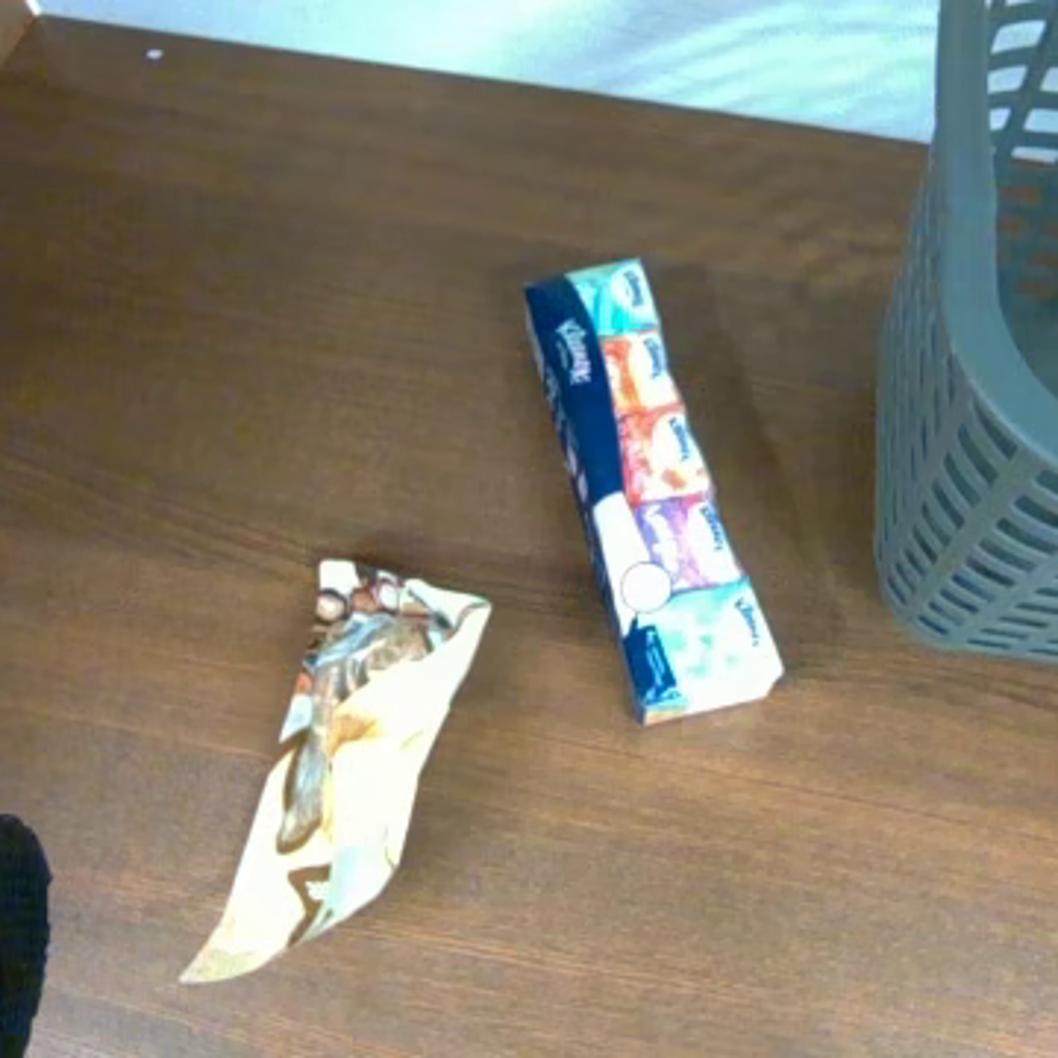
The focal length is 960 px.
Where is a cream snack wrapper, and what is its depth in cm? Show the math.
Position in the image: (398, 627)
Edge pixels: (283, 951), (408, 581)
Apparent size = √((408 − 283)² + (951 − 581)²) = 391 px
Actual size ≈ 18.2 cm
Depth = focal length × actual size / apparent size = 960 × 18.2 / 391 = 44.7 cm
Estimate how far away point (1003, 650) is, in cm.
50.2
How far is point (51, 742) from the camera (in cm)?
50.8
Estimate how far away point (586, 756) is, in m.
0.509
